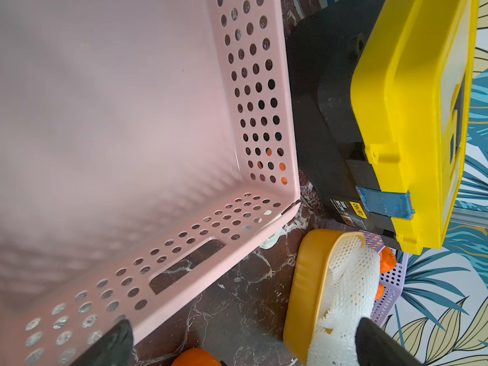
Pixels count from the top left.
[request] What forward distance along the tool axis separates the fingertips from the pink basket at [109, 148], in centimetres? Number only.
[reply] 12.1
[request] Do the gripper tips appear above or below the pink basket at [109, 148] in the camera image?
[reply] below
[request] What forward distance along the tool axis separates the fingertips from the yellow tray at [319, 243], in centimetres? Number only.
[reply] 24.7
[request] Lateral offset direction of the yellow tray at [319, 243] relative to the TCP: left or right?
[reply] right
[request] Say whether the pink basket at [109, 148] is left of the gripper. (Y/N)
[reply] Y
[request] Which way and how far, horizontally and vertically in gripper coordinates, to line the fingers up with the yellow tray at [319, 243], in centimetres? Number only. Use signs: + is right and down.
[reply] [12.8, 14.5]
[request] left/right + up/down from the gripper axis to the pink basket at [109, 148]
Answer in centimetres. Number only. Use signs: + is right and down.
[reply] [-11.1, -4.0]
